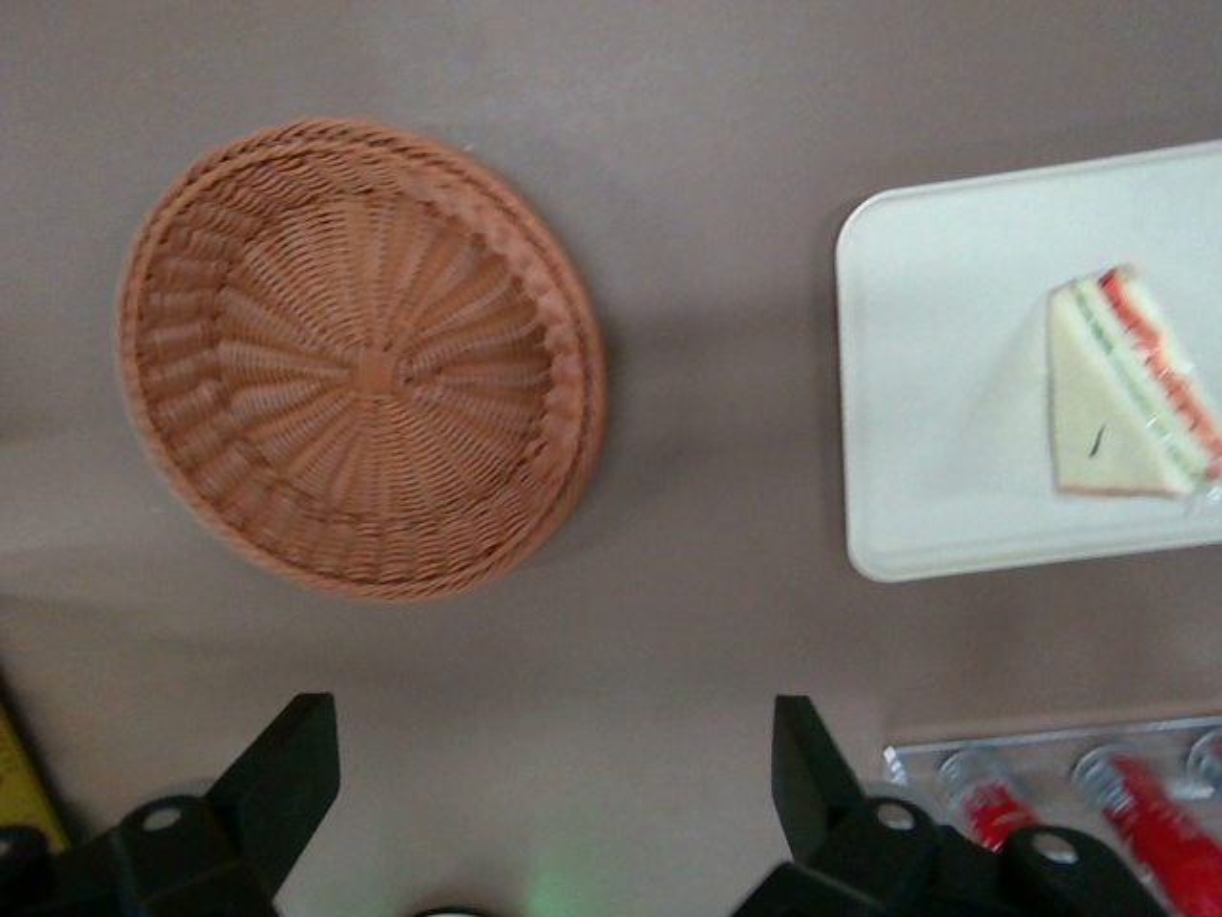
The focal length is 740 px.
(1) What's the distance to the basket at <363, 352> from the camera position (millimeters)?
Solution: 477 mm
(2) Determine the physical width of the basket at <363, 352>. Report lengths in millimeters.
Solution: 289 mm
